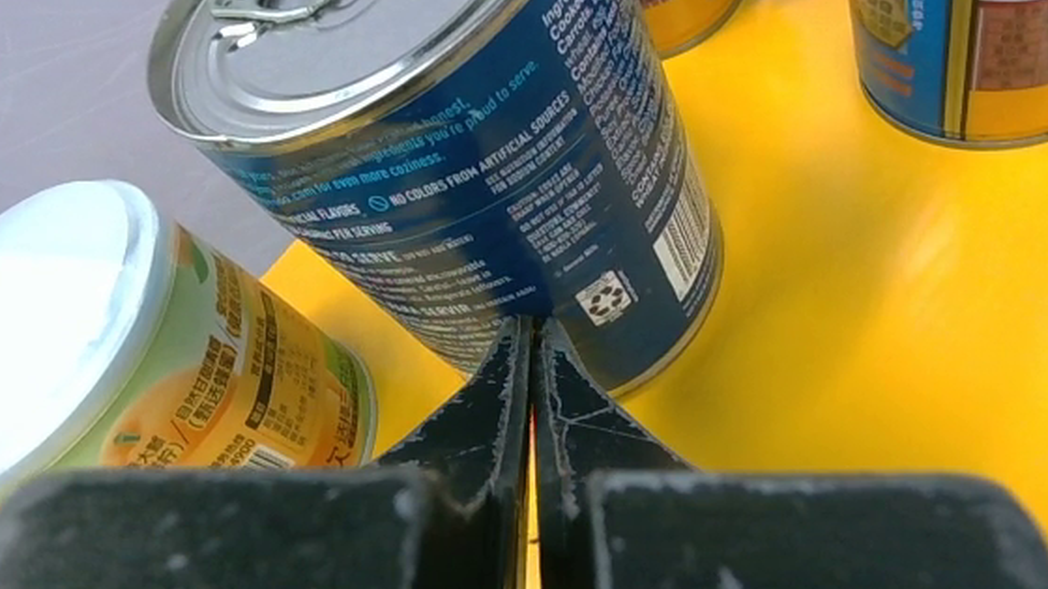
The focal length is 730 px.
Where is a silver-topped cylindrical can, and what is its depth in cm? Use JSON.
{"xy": [410, 55], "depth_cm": 10.1}
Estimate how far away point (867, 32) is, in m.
0.176
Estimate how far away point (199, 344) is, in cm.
15.4
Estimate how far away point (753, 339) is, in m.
0.177
